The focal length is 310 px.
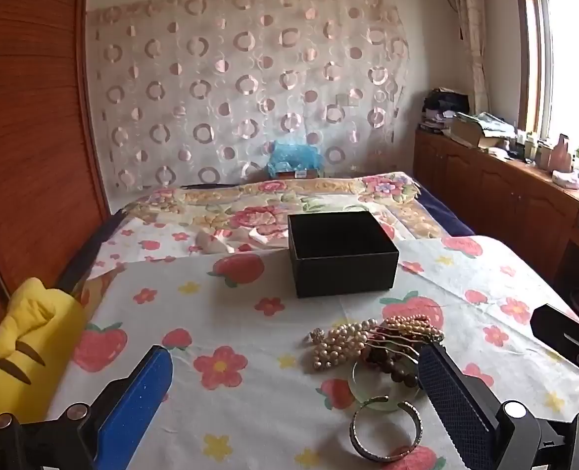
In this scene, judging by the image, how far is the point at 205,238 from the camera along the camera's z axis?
1.05 metres

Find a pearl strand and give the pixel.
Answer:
(343, 343)

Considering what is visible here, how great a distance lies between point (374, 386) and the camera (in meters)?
0.25

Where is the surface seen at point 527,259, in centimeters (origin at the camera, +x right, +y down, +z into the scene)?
(121.5, 9.9, 120.3)

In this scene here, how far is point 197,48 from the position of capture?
5.654 feet

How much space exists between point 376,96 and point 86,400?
2.30m

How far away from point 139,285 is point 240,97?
1.85 meters

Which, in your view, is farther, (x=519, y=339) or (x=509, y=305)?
(x=509, y=305)

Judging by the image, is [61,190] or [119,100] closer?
[61,190]

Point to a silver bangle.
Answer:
[386,430]

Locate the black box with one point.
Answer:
(341, 252)

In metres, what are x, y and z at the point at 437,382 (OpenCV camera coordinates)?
(0.050, 0.049, 0.085)

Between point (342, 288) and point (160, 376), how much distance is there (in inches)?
11.66

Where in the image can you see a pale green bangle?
[382, 382]

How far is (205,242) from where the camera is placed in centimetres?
103.5

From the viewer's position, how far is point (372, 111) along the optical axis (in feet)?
6.75

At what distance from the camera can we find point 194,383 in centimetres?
25.7

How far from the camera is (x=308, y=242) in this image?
0.47 meters

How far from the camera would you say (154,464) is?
176 mm

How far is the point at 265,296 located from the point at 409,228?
0.91 m

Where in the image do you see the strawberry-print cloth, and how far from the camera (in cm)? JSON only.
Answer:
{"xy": [246, 444], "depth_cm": 20.1}

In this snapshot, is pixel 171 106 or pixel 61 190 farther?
pixel 171 106
